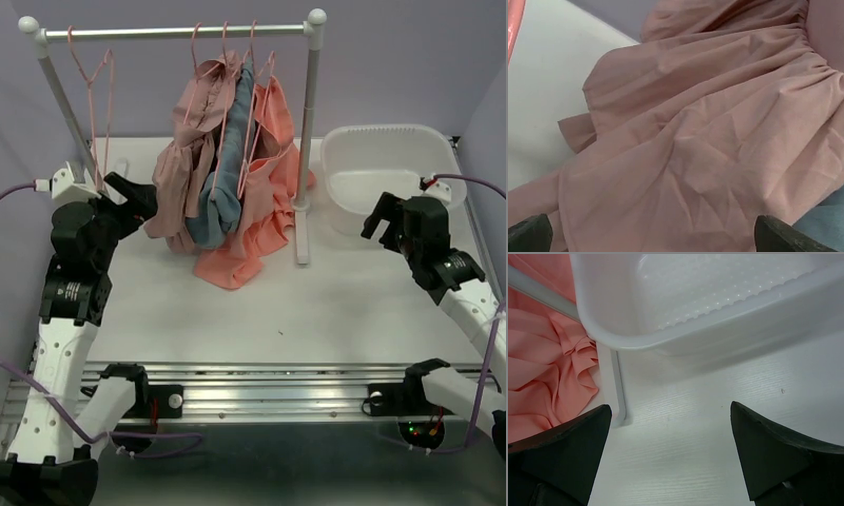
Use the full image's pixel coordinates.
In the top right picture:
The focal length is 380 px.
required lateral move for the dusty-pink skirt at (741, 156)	Right
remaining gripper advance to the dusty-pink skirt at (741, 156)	4.6 centimetres
